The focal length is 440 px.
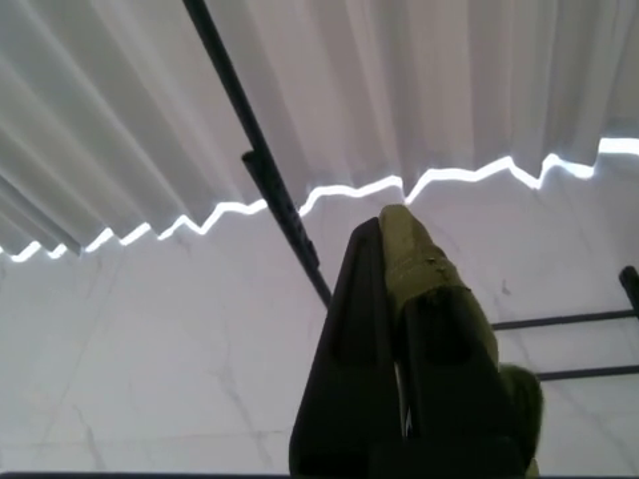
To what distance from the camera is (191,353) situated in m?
1.338

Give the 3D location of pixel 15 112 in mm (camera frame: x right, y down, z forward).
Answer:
(-921, -387, 1371)

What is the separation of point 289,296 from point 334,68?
2.282ft

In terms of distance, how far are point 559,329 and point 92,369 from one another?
137.8 cm

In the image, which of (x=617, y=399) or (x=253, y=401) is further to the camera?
(x=253, y=401)

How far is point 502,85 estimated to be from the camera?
1249mm

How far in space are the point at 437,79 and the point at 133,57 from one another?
867 millimetres

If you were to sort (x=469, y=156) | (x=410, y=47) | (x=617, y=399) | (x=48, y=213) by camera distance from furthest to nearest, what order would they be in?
(x=48, y=213), (x=469, y=156), (x=410, y=47), (x=617, y=399)

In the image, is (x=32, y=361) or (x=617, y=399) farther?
(x=32, y=361)

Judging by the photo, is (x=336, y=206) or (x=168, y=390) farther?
(x=336, y=206)

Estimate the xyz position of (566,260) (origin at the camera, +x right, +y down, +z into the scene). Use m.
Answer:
(0.703, 0.059, 1.183)

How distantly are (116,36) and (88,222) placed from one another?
2.579ft

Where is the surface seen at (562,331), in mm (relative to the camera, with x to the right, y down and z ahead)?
(623, 237, 1065)

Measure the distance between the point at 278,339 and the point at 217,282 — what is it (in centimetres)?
33.7

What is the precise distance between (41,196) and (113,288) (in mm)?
416

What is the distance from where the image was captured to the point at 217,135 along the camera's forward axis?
1.427 metres

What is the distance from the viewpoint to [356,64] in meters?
1.231

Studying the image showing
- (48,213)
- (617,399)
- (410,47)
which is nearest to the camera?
(617,399)

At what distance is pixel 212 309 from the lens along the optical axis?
1419mm

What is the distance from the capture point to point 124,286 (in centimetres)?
159.2

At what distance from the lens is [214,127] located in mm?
1405

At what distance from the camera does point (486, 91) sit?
1253 mm

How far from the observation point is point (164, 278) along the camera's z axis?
5.130ft
